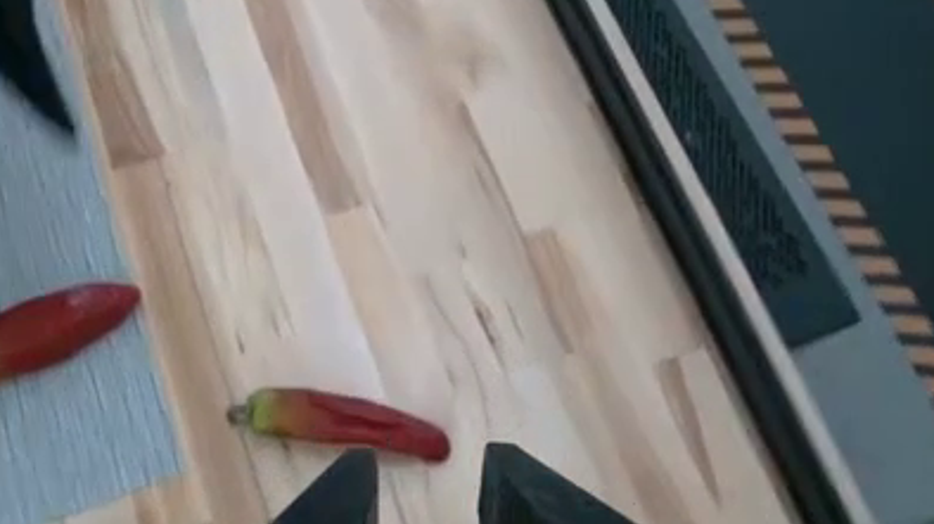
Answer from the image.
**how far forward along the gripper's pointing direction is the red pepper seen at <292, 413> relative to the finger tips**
Still 13.4 inches.

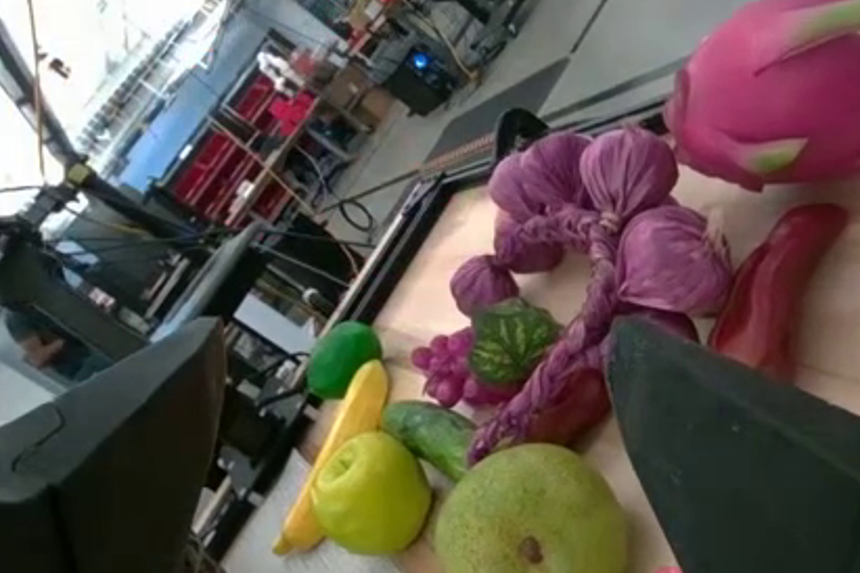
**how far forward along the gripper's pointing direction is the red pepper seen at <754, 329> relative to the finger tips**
Still 5.6 inches.

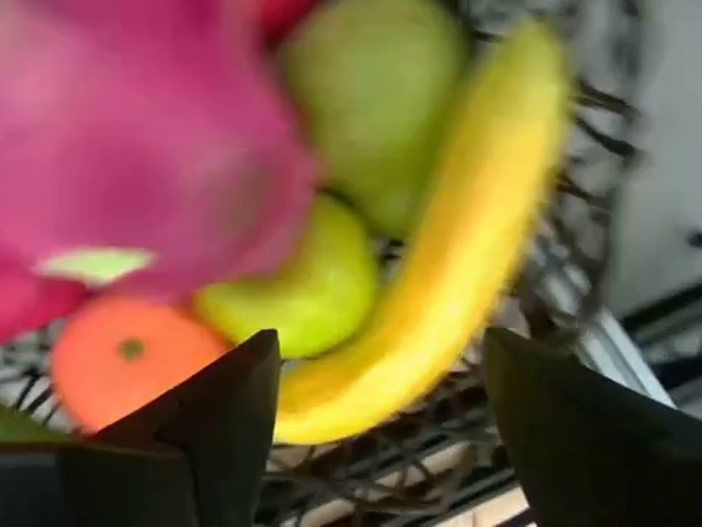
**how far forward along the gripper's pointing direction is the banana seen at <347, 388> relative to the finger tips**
Still 2.1 inches.

